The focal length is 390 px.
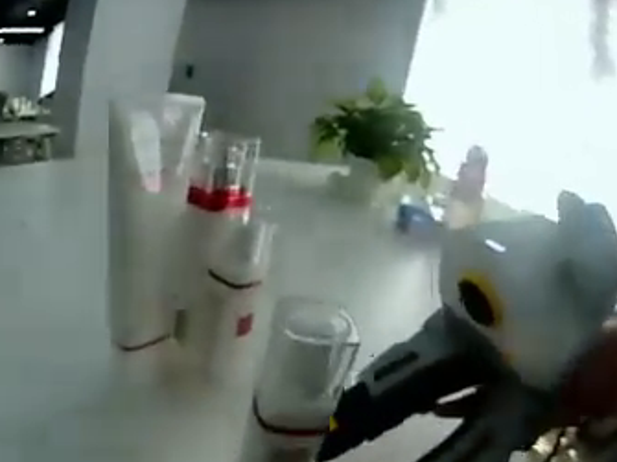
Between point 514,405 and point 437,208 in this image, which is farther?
point 437,208

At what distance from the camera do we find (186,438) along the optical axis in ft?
0.654

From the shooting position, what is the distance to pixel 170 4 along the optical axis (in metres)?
2.390

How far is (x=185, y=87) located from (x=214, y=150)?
3.444 m

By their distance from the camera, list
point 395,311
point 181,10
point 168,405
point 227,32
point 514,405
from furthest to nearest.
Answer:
point 227,32 > point 181,10 > point 395,311 > point 168,405 > point 514,405

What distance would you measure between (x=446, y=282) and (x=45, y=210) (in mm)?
588

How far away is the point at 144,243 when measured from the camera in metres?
0.198

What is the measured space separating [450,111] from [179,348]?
2290mm

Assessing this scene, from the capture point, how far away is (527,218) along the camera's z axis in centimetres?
14.8

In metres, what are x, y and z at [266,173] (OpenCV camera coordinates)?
(-0.124, -0.177, 1.187)

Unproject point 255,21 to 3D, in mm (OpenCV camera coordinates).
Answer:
(-341, -1736, 2829)

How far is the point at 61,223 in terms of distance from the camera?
47.8 centimetres

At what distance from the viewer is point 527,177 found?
194.6 cm

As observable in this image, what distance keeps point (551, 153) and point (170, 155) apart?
2.229 m

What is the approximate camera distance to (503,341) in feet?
0.473

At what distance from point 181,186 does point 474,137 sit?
2.241 meters

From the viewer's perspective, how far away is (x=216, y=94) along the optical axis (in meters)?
3.113

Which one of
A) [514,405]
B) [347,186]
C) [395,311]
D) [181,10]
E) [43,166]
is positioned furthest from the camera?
[181,10]

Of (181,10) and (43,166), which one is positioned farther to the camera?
(181,10)

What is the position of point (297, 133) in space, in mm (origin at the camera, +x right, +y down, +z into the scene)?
(-60, -706, 2755)

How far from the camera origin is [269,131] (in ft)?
9.436

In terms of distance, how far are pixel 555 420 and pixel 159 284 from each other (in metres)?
0.225

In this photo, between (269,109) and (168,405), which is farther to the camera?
(269,109)
